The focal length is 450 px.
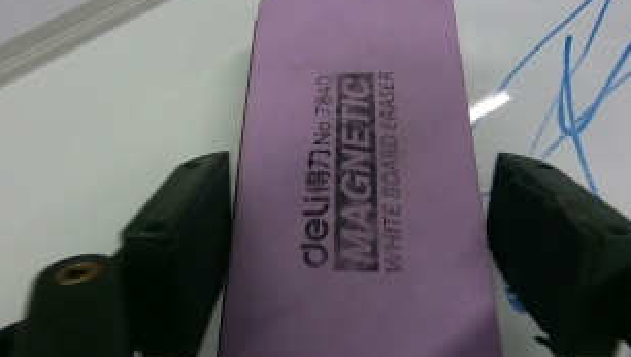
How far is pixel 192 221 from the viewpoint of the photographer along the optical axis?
0.239 feet

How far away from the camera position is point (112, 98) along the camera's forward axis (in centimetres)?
14.6

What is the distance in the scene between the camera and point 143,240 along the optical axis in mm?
66

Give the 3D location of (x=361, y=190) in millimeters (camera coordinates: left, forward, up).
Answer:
(-9, 84, -2)

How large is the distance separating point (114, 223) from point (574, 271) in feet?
0.373

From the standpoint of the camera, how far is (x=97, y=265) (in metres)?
0.064

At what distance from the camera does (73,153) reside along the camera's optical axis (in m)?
0.139

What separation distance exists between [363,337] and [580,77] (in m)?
0.106

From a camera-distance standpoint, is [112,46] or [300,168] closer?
[300,168]

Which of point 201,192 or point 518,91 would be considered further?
point 518,91

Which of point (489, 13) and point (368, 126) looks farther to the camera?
point (489, 13)

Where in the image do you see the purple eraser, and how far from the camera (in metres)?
[357, 201], 0.084 metres

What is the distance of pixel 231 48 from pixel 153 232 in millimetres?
95

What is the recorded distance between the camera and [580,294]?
6.5 centimetres

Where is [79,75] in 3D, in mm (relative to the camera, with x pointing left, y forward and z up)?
(80, 152, 35)

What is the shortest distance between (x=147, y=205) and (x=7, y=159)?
9.5 cm

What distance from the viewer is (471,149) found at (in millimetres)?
87

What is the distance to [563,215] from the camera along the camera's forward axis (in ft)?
0.222
